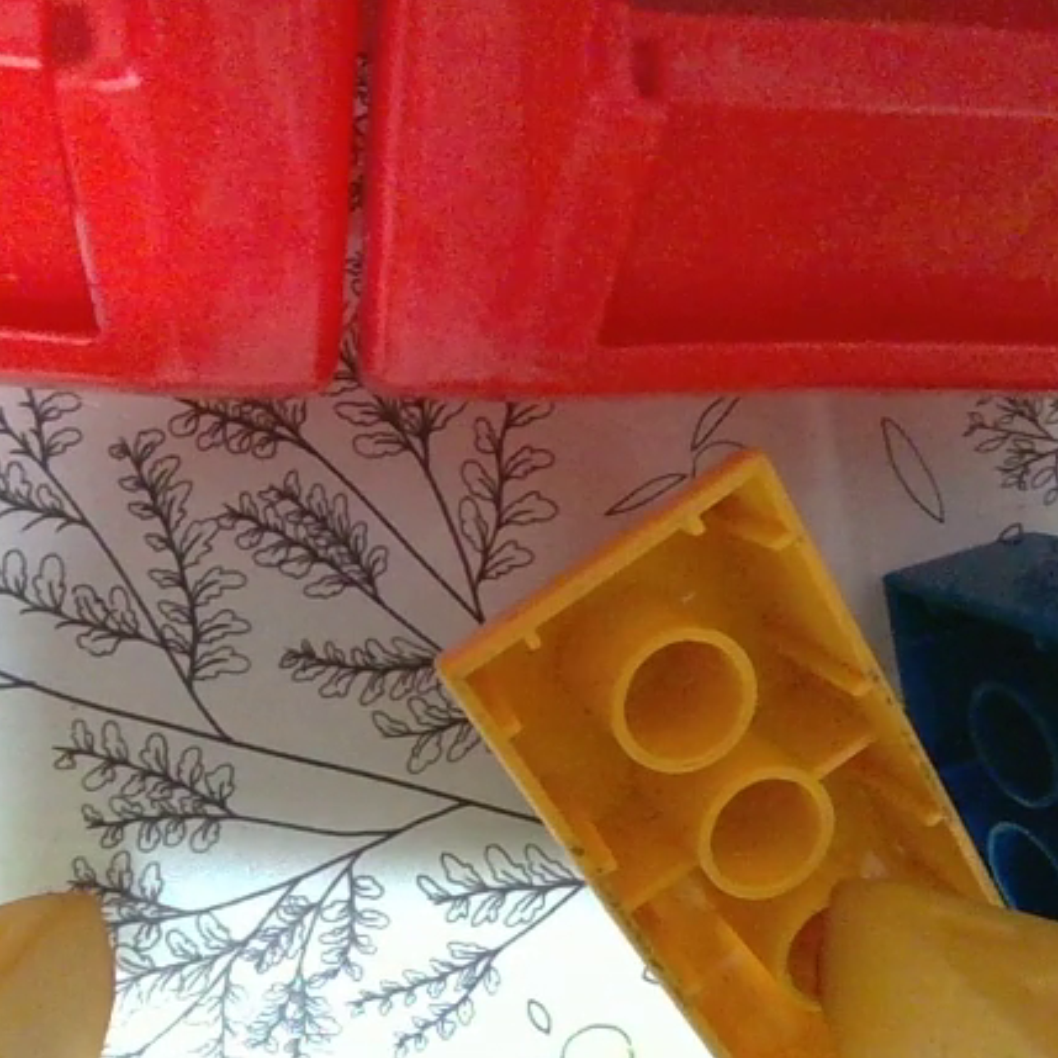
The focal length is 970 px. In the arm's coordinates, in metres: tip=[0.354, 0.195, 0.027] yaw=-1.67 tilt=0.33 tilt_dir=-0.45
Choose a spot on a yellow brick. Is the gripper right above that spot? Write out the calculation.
Yellow brick: at (718, 768)
Spot straight below the gripper: (448, 869)
Gap right in the image ≈ 0.023 m
Gap up in the image ≈ 0.016 m
Image right, in the arm's axes = (cos(yaw), sin(yaw)) = (cos(-1.67), sin(-1.67)) = (-0.099, -0.995)
Image up, in the arm's axes = (-sin(yaw), cos(yaw)) = (0.995, -0.099)
Move = gap right * image right + gap up * image up = 0.023 * (-0.099, -0.995) + 0.016 * (0.995, -0.099) = (0.014, -0.024) m
Goal = tip + move = (0.354, 0.195) + (0.014, -0.024) = (0.368, 0.171) m
Distance to move = sqrt(0.014^2 + (-0.024)^2) = 0.028 m
Lined up (within 0.02 m)? 0.028 >= 0.02, so no
